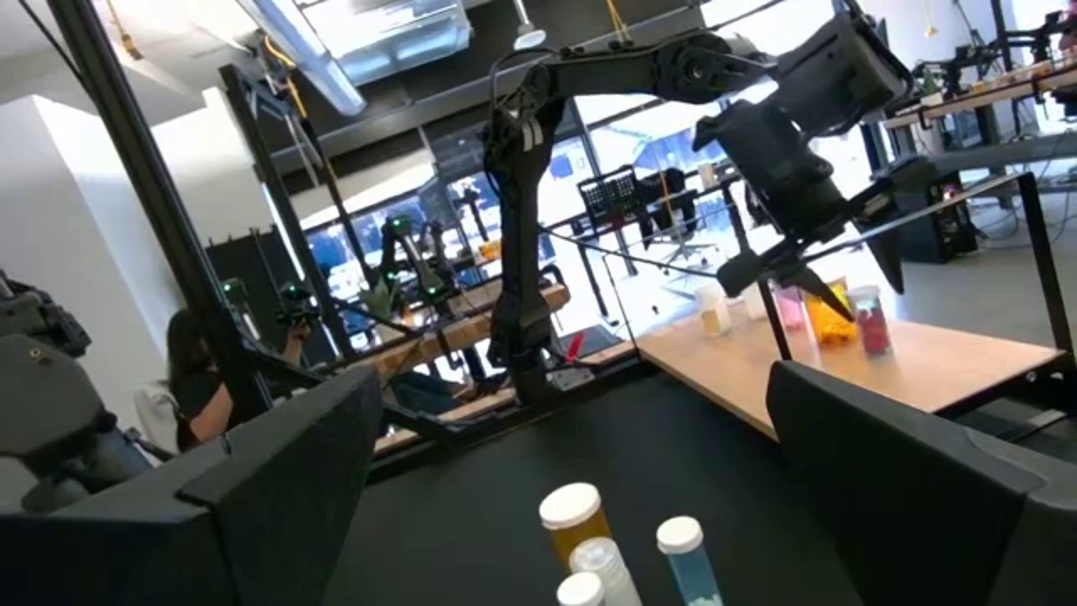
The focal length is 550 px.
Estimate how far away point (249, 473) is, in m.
0.07
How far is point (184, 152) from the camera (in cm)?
370.8
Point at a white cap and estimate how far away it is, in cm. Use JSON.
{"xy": [679, 531], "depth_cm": 32.8}
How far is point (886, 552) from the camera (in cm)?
7.8
